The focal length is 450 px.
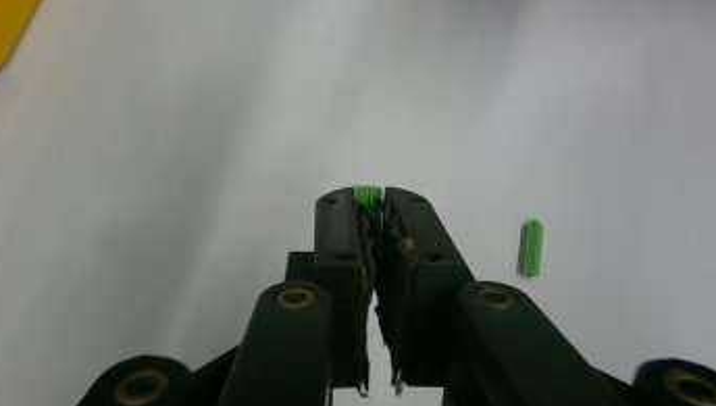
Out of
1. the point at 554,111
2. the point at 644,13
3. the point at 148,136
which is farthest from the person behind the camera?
the point at 644,13

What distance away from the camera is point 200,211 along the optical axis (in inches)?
7.90

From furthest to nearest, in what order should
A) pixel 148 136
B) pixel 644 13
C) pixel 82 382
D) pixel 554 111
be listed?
pixel 644 13
pixel 554 111
pixel 148 136
pixel 82 382

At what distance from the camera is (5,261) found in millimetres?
185

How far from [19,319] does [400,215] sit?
180mm

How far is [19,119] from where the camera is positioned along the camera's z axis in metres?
0.20

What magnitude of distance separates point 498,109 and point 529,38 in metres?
0.05

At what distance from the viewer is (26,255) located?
0.19 meters

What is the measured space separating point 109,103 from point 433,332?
0.647ft

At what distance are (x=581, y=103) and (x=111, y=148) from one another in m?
0.23

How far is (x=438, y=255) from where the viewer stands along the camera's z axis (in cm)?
8.4

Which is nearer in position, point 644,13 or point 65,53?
point 65,53

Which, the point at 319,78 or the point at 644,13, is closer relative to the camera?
the point at 319,78

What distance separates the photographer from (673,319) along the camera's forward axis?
212 mm

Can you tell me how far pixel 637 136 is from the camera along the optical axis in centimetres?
23.5

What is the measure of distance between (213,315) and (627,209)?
199 millimetres

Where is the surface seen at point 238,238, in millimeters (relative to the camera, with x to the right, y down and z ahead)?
(-54, 16, 199)

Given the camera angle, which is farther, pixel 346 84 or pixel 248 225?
pixel 346 84

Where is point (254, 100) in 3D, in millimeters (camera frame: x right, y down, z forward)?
(-50, -50, 218)

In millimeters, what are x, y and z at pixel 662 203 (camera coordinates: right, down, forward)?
(146, 0, 226)

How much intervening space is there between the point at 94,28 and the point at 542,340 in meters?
0.24

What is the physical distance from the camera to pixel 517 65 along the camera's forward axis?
0.24 metres

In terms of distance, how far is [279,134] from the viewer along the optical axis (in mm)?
215
